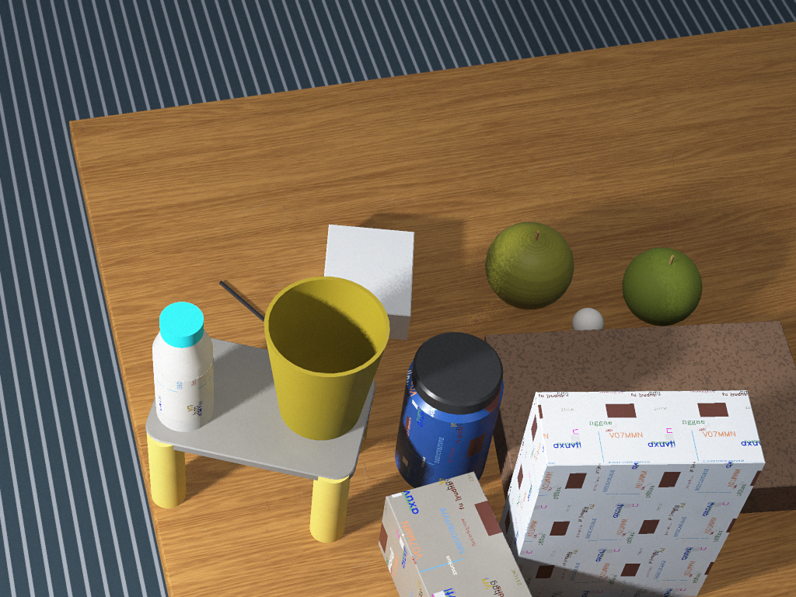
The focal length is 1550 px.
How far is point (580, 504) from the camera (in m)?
1.061
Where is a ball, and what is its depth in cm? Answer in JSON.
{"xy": [588, 319], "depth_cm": 131.1}
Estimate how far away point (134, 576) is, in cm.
198.3
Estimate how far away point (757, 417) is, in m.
1.246
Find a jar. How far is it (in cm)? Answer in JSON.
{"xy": [448, 409], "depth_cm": 112.5}
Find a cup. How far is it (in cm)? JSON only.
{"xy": [324, 343], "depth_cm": 115.0}
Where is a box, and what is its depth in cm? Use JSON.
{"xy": [375, 267], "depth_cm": 131.4}
